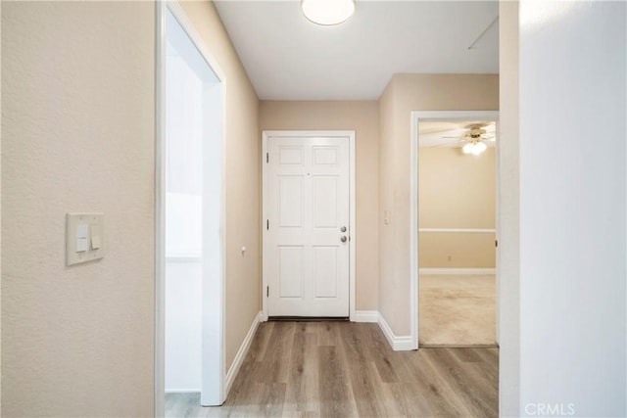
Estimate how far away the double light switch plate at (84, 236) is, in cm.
76.3
